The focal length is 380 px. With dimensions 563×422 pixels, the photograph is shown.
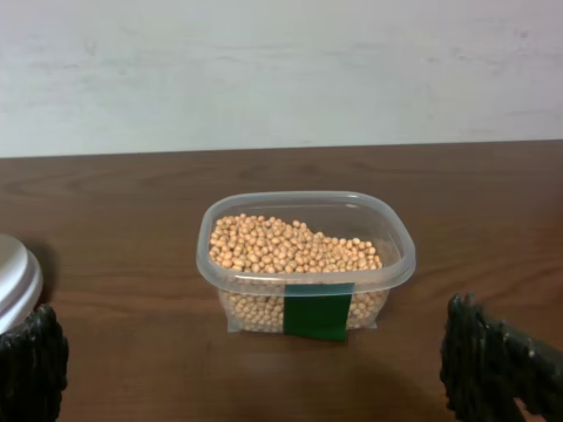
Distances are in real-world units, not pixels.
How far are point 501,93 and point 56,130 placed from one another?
67.7 centimetres

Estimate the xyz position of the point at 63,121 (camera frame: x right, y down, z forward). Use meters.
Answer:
(-0.331, -0.137, 0.548)

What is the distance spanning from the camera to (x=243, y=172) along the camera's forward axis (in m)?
0.540

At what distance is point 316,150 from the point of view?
605 millimetres

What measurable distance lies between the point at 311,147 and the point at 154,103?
0.824 ft

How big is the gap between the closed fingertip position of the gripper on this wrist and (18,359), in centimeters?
5.0

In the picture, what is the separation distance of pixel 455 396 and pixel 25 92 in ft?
2.080

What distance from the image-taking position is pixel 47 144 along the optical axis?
0.565 meters

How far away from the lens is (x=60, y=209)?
45.5cm

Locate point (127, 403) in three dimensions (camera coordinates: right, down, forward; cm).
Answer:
(-10.4, 13.0, 24.7)

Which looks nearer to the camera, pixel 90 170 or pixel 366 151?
pixel 90 170

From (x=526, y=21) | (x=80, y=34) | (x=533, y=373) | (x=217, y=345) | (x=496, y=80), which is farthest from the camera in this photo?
(x=496, y=80)

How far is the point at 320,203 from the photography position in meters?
0.345

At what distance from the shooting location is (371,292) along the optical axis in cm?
26.3

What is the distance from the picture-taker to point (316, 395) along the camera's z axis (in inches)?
10.17

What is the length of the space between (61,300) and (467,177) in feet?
1.672

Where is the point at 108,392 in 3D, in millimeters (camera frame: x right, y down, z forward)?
(-120, 126, 253)

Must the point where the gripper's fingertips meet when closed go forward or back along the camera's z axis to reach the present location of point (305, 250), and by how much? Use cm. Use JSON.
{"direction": "forward", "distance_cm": 20.0}

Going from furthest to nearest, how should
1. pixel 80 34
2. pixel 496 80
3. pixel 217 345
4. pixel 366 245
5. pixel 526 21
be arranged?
pixel 496 80 > pixel 526 21 > pixel 80 34 > pixel 366 245 > pixel 217 345

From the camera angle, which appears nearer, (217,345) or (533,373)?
(533,373)

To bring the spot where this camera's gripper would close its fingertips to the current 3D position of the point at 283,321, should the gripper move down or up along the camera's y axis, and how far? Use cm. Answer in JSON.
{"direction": "down", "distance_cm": 4.6}

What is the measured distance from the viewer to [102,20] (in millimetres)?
481

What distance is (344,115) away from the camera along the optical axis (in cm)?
59.0

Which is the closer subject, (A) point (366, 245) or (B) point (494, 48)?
(A) point (366, 245)

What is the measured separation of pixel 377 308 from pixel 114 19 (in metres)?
0.479

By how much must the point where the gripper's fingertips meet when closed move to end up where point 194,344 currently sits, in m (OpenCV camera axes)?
(-0.059, 0.069, 0.196)

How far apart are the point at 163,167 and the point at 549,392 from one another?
54.5 centimetres
